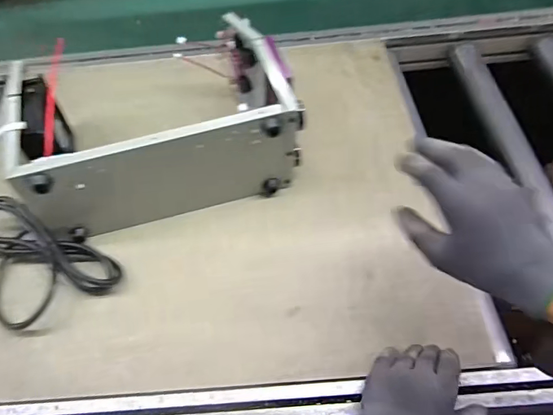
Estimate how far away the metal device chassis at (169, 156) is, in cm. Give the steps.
Opposite edges: (29, 210), (283, 70)
True size ≈ 40.3 cm
Apparent size = √((283 - 29)² + (210 - 70)²) = 290 px
Focal length ≈ 430 px
Distance = focal length × true size / apparent size = 430 × 40.3 / 290 = 59.8 cm
